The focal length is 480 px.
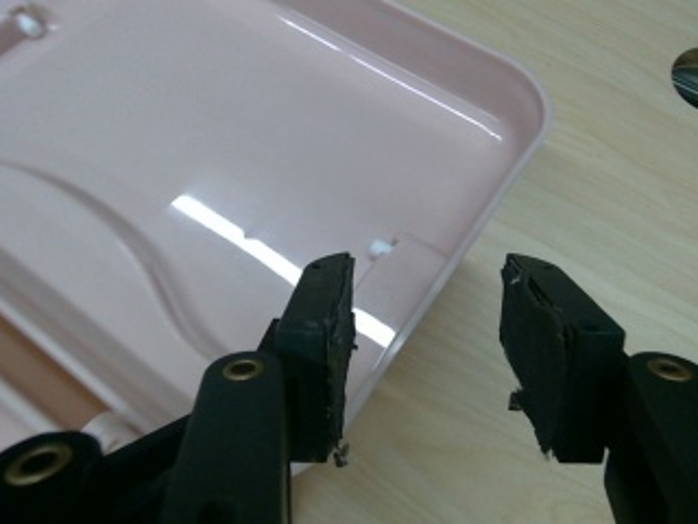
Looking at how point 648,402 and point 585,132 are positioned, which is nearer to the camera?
point 648,402

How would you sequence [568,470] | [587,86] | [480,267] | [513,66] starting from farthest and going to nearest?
1. [587,86]
2. [480,267]
3. [568,470]
4. [513,66]

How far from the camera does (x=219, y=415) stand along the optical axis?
0.062 meters

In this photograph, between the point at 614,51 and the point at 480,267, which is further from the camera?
the point at 614,51

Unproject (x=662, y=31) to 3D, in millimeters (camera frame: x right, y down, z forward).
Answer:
(198, -146, 281)

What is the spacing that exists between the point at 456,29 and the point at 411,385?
0.222 m

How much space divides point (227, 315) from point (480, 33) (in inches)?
9.08

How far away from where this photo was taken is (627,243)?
24.0 centimetres

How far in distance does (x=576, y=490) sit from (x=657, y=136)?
7.81 inches

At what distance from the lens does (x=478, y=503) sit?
209mm

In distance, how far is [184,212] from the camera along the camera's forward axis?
0.722ft

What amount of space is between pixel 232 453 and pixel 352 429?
179 millimetres

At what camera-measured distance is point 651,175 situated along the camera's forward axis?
0.251 metres

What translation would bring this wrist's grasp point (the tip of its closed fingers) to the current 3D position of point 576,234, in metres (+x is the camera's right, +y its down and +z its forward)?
(0.104, -0.021, 0.133)

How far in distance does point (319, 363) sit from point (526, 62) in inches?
10.84

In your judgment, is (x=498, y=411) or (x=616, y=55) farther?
(x=616, y=55)

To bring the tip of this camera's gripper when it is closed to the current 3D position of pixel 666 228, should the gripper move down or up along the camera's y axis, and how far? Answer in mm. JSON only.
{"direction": "up", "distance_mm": 25}

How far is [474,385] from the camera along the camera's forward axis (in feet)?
0.740

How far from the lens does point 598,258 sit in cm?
23.9

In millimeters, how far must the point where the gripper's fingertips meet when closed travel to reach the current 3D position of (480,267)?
142

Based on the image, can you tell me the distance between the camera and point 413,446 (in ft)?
0.721

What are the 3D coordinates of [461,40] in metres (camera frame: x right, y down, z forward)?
(0.040, -0.079, 0.166)

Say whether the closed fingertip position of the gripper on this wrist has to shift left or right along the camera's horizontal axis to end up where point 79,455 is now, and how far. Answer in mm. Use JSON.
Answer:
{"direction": "left", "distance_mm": 50}

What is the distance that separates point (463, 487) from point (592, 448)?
156 mm

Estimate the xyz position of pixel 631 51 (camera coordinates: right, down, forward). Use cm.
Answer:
(17.5, -13.1, 27.9)

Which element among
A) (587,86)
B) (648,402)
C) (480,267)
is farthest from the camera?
(587,86)

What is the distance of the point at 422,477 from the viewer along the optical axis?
0.215m
